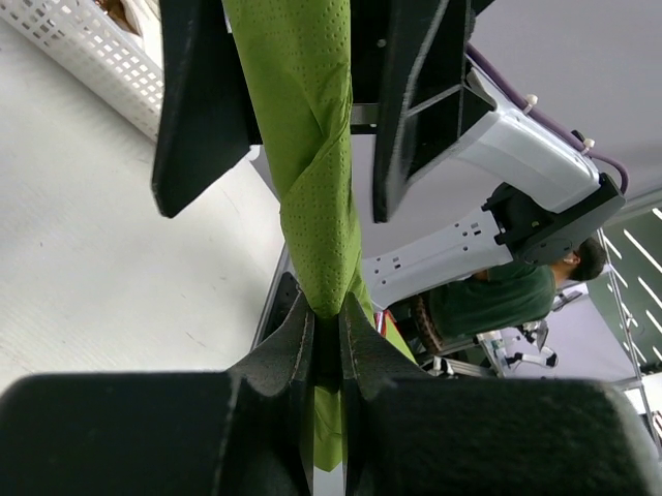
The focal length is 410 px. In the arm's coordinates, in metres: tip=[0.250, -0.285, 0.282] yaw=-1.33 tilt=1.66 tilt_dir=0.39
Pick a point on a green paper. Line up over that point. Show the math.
Green paper: at (329, 310)
Going straight down, the gripper lands: left of the picture
Offset right in the picture: about -0.014 m (measured parallel to the ground, though from here the point appears right of the landing spot)
Offset up in the picture: about -0.019 m
Picture right, in the arm's axes = (cos(yaw), sin(yaw)) = (cos(-1.33), sin(-1.33)) = (0.238, -0.971)
Picture up, in the arm's axes = (-sin(yaw), cos(yaw)) = (0.971, 0.238)
Move = offset right * picture right + offset up * picture up = -0.014 * (0.238, -0.971) + (-0.019) * (0.971, 0.238) = (-0.022, 0.009) m
New position = tip + move = (0.250, -0.285) + (-0.022, 0.009) = (0.228, -0.276) m
Length of the move = sqrt((-0.022)^2 + 0.009^2) = 0.024 m
Lined up already (within 0.02 m)? 0.024 >= 0.02, so no
